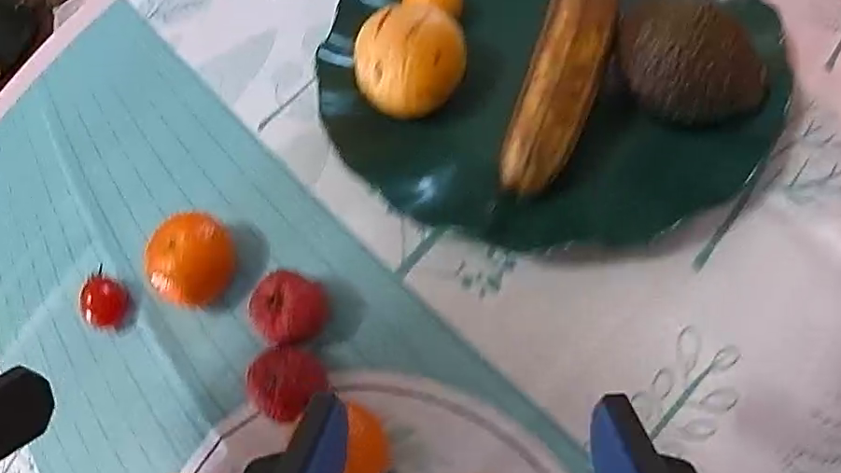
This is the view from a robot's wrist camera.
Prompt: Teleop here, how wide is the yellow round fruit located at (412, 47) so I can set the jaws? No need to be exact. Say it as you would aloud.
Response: Two inches

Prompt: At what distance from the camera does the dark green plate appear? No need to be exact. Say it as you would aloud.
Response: Ten inches

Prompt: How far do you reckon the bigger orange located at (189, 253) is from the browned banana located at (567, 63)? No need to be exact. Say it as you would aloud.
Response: Seven inches

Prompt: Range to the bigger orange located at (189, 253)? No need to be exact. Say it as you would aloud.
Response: Nine inches

